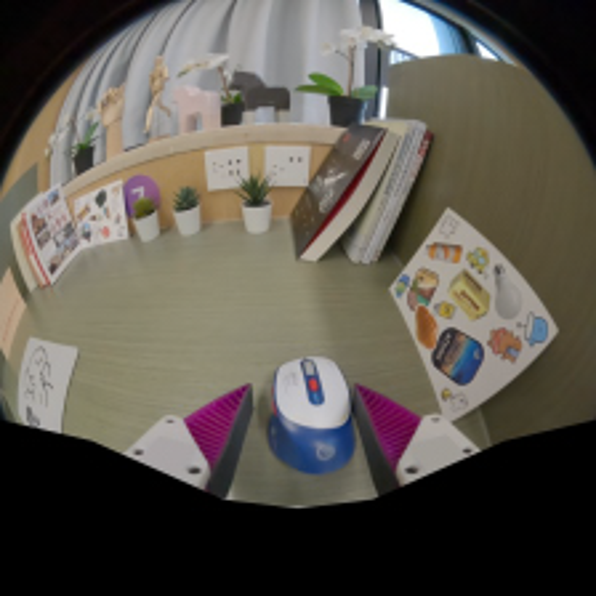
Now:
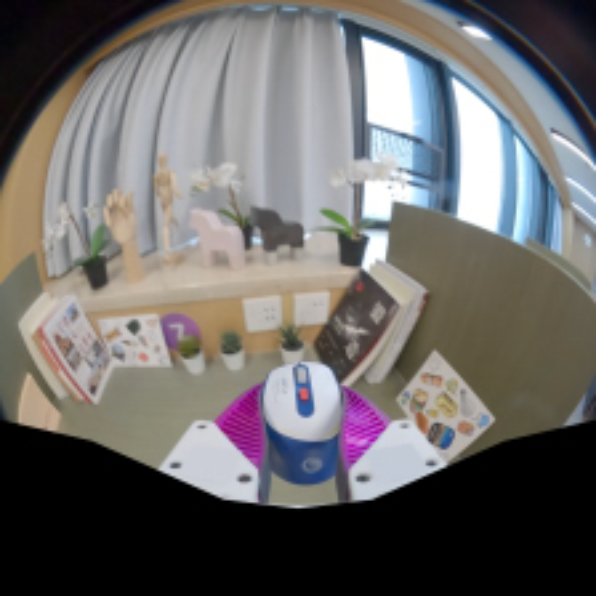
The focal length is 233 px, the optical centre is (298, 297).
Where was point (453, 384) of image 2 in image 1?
[480, 257]
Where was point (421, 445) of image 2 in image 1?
on the gripper
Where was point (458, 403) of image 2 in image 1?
[491, 291]
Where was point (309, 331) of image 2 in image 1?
[285, 196]
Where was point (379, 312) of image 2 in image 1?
[362, 147]
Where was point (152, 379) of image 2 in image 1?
[107, 251]
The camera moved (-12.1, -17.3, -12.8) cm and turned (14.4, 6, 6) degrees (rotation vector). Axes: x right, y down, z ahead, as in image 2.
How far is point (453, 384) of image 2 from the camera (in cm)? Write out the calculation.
In image 1: (480, 257)
Lens distortion: too large to triangulate
Estimated depth ≈ 33.7 cm
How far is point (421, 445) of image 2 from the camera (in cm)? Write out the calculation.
In image 1: it moves with the camera, so can't triangulate
Estimated depth ≈ 7.3 cm
